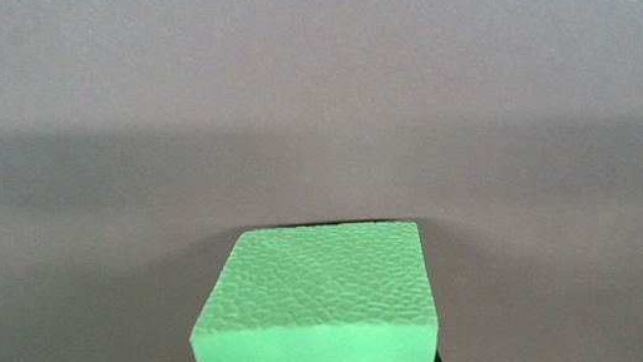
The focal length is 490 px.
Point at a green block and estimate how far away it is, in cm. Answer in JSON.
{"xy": [315, 331], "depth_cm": 11.0}
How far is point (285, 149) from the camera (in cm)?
17.7
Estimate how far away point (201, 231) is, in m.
0.184
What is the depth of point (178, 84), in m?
0.170
